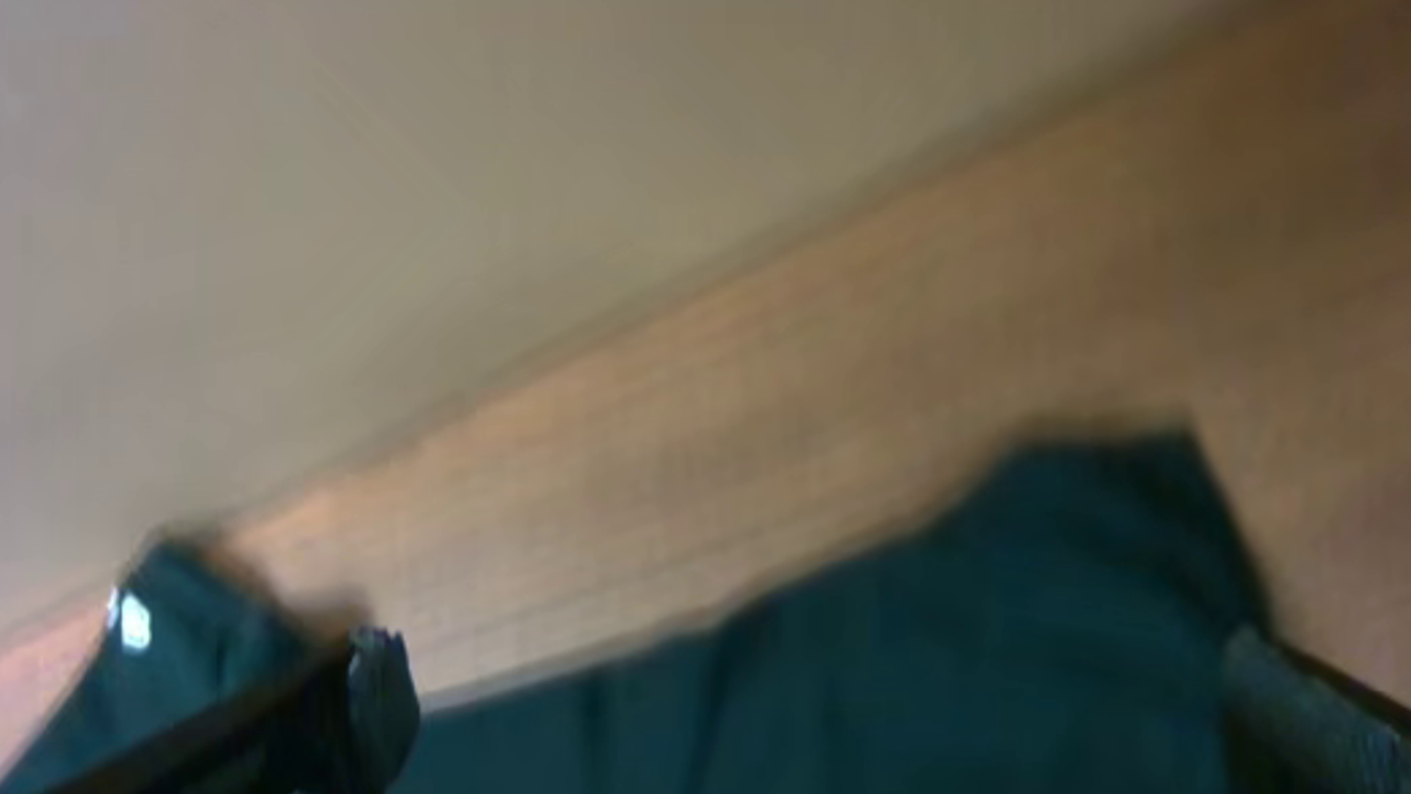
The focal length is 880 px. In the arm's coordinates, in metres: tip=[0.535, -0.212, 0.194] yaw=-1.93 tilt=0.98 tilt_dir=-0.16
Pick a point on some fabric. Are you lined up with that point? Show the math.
Fabric: pixel (960, 695)
Where the gripper would land if it went straight down: (1002, 787)
Gap right in the image: about -0.010 m
Gap up in the image: about 0.026 m
Image right, in the arm's axes = (cos(yaw), sin(yaw)) = (cos(-1.93), sin(-1.93)) = (-0.352, -0.936)
Image up, in the arm's axes = (-sin(yaw), cos(yaw)) = (0.936, -0.352)
Move = gap right * image right + gap up * image up = -0.010 * (-0.352, -0.936) + 0.026 * (0.936, -0.352) = (0.028, 0.000) m
Target = tip + move = (0.535, -0.212) + (0.028, 0.000) = (0.563, -0.212) m
Distance to move = sqrt(0.028^2 + 0.000^2) = 0.028 m
Lined up (within 0.02 m)? 0.028 >= 0.02, so no
